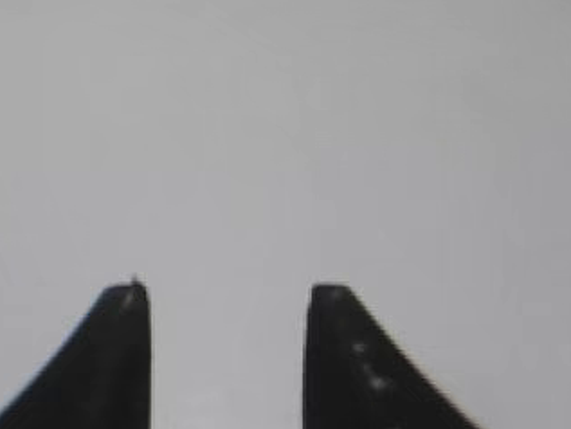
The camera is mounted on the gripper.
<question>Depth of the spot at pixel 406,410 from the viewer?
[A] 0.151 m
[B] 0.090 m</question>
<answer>[B] 0.090 m</answer>
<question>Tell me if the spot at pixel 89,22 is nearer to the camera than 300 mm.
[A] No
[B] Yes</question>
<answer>[A] No</answer>
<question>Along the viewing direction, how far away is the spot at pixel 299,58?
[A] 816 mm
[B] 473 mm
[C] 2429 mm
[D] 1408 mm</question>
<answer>[B] 473 mm</answer>
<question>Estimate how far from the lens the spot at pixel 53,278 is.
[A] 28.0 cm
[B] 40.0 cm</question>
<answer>[B] 40.0 cm</answer>
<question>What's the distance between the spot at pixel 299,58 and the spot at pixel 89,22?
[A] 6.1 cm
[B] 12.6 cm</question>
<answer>[B] 12.6 cm</answer>
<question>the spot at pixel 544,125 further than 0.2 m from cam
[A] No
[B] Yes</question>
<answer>[B] Yes</answer>
